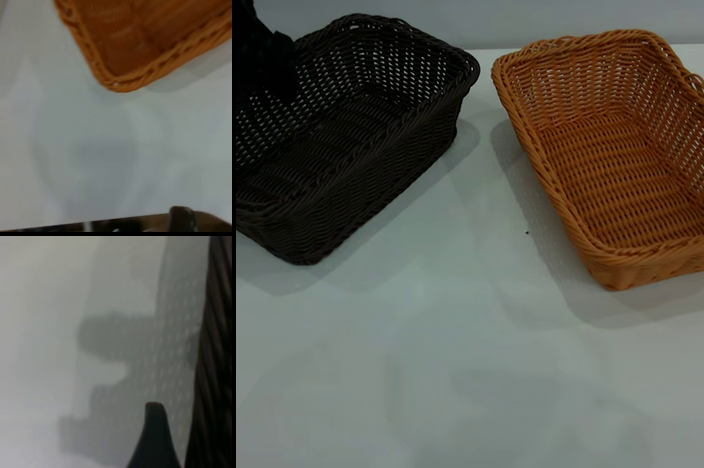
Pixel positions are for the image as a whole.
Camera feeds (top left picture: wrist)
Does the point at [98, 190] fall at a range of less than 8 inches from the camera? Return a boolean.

False

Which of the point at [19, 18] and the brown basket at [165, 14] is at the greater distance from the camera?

The point at [19, 18] is farther.

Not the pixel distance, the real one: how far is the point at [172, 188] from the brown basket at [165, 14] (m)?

Roughly 0.191 metres.

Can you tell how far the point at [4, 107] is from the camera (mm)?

The camera is 539 millimetres from the point at [4, 107].

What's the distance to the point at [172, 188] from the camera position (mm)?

Close to 432 millimetres.

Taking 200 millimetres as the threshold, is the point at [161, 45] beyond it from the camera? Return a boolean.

True

